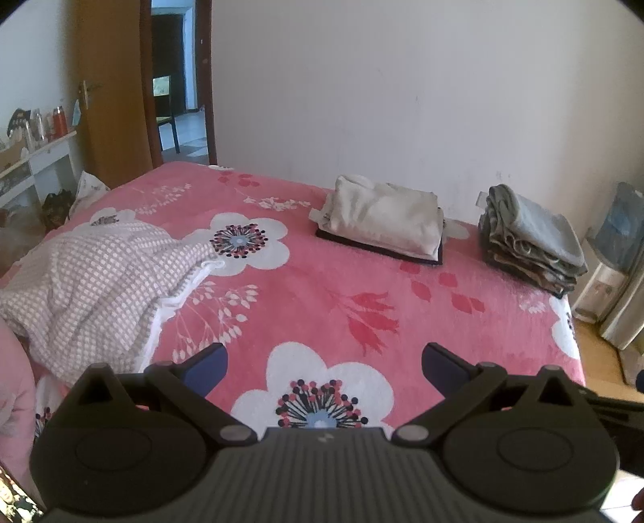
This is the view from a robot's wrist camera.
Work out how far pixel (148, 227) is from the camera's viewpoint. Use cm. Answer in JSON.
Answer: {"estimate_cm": 53.5}
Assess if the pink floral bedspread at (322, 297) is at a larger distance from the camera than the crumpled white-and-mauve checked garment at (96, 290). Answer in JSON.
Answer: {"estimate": true}
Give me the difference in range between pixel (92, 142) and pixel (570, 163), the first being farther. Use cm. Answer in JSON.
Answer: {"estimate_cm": 27.2}
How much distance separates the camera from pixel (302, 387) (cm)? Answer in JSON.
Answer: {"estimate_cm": 41.1}
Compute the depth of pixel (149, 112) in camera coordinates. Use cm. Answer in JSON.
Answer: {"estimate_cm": 181.4}
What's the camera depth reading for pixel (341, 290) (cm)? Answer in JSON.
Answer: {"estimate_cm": 56.3}
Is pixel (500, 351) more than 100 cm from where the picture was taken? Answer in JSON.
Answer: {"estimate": false}
